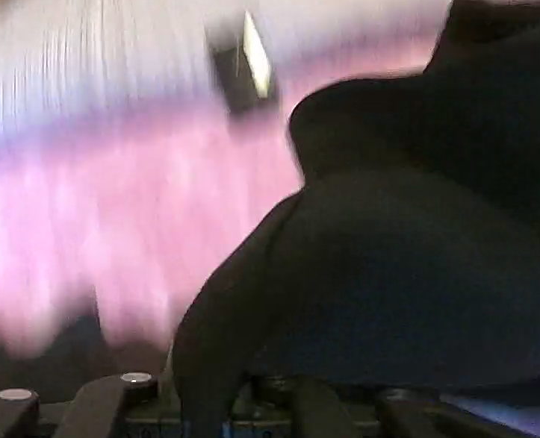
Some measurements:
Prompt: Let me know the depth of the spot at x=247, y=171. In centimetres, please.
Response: 63.6 centimetres

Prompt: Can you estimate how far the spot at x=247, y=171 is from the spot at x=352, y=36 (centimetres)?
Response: 33.5 centimetres

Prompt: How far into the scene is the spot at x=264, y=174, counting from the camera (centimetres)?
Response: 62.2 centimetres

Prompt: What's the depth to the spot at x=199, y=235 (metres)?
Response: 0.574 metres

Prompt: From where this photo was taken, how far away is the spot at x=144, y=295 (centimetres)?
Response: 51.9 centimetres

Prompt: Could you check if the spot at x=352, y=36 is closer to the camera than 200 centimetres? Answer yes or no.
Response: yes

